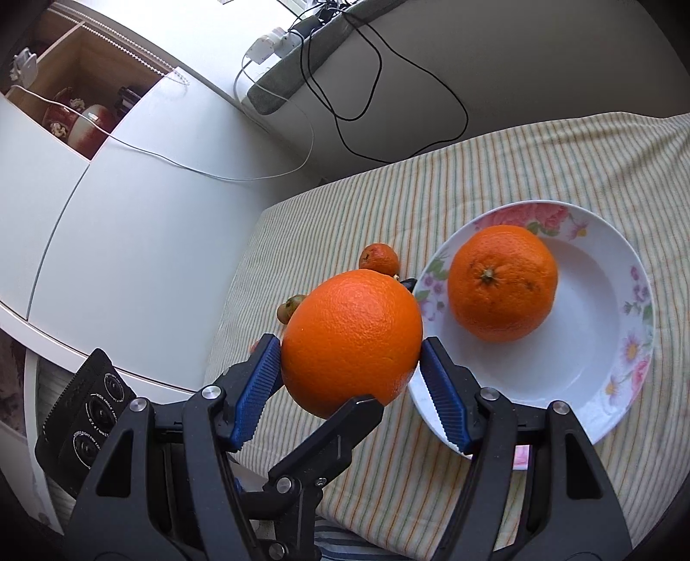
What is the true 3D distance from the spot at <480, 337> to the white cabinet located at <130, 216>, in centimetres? About 54.1 centimetres.
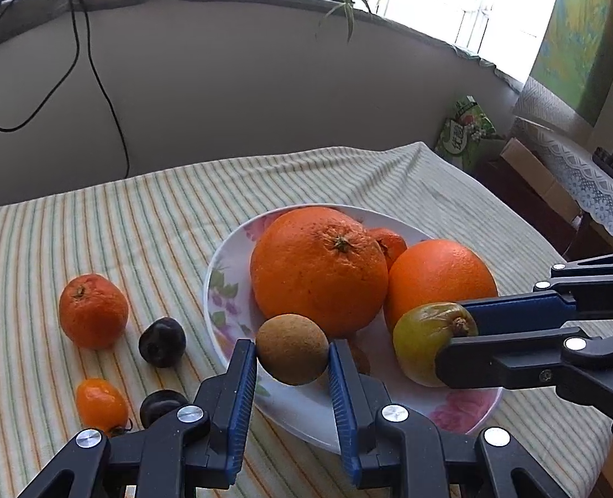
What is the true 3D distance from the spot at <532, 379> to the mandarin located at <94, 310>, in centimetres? About 18.2 centimetres.
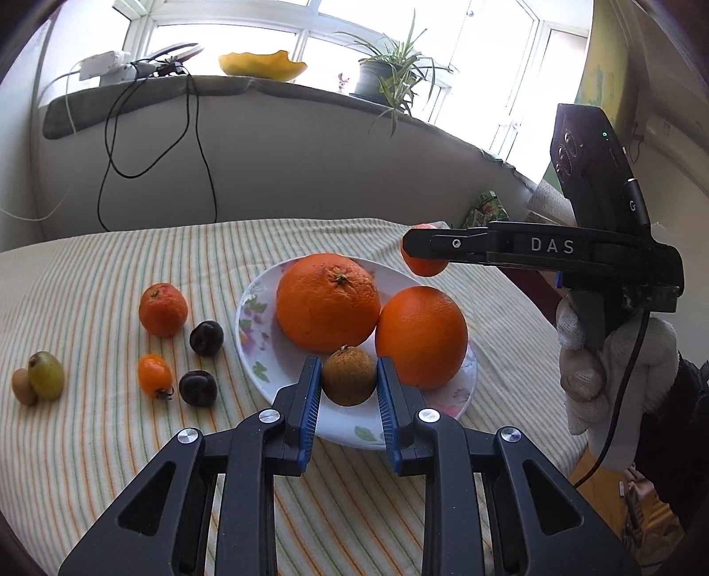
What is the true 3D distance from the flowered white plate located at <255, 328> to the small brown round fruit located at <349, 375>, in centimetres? About 8.6 centimetres.
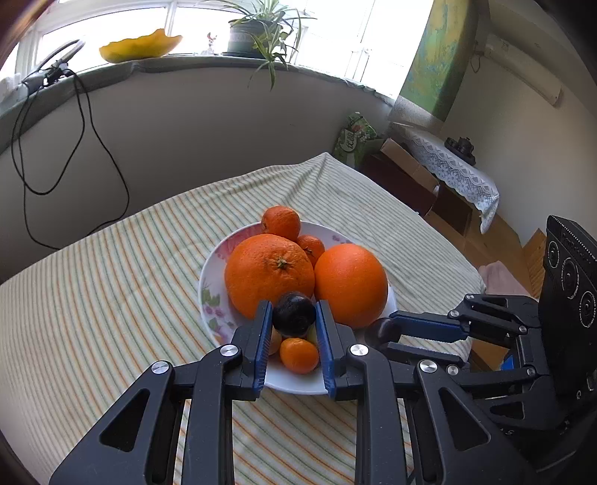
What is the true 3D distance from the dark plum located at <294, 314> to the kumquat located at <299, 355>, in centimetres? About 4.9 centimetres.
